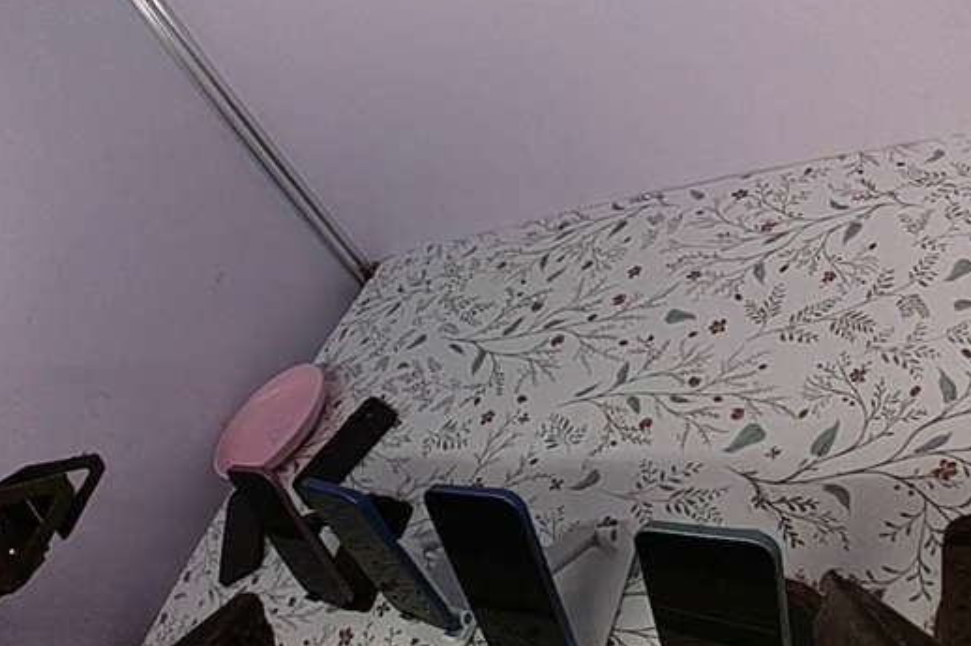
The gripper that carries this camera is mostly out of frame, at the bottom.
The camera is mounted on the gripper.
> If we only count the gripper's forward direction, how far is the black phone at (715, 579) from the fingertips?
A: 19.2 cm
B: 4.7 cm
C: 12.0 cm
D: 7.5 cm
C
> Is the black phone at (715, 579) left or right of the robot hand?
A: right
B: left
A
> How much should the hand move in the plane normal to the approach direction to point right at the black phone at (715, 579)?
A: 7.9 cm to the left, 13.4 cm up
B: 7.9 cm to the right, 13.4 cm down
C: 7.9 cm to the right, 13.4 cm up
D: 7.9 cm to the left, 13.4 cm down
B
